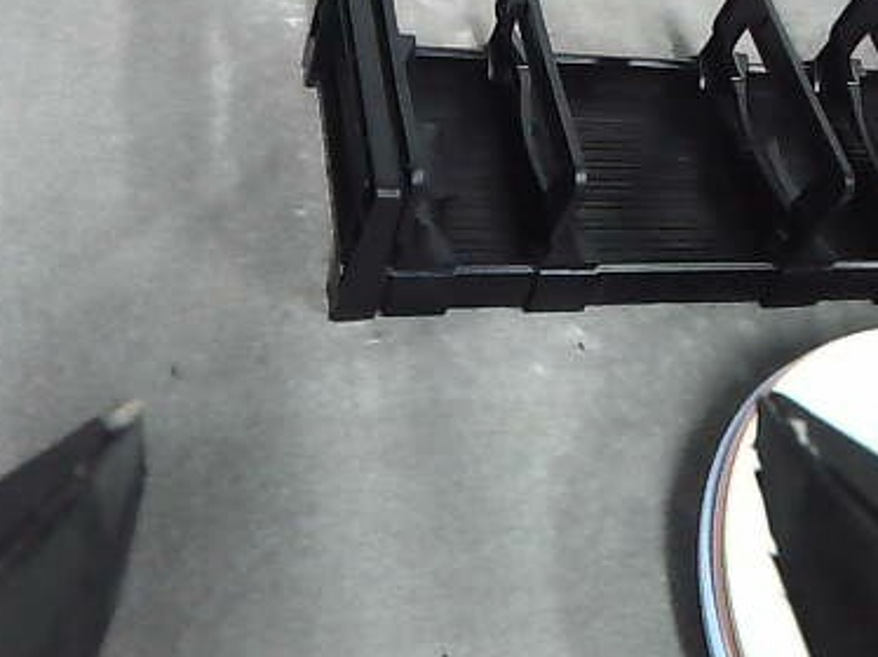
Is the rack seen at [367, 127] inside 9.6 centimetres of the manipulator's finger tips?
=> no
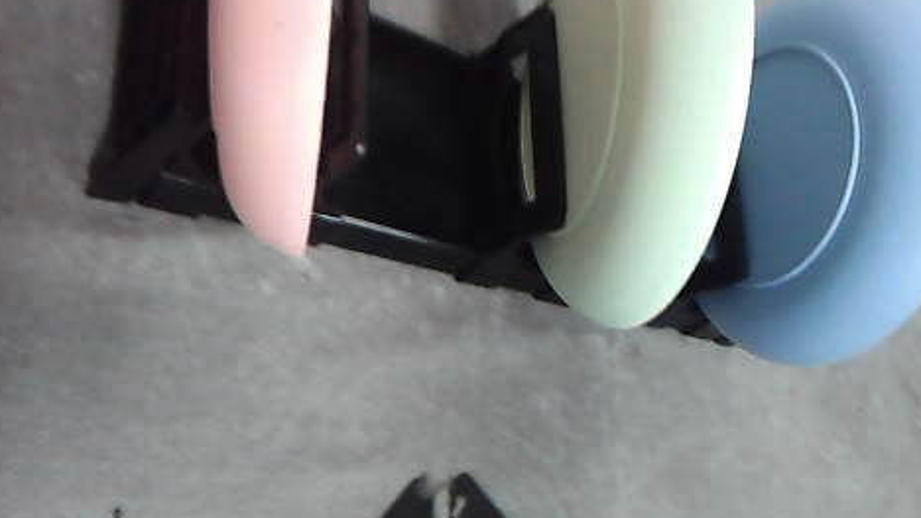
Is the pink plate seen at [272, 14] inside 20 centimetres of the manipulator's finger tips?
=> yes
